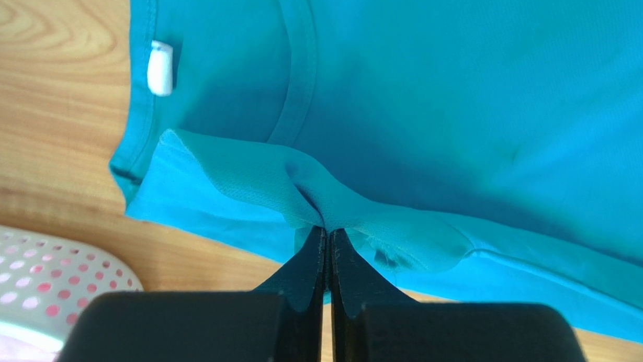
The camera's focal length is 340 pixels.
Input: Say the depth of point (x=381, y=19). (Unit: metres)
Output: Approx. 0.173 m
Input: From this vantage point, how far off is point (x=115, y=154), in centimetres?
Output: Approx. 21.9 cm
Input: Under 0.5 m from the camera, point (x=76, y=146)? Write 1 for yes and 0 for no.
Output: 1
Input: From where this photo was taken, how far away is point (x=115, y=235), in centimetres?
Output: Approx. 26.1 cm
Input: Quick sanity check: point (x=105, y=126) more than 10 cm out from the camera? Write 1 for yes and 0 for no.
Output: 1
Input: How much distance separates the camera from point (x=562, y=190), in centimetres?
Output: Approx. 22.2 cm
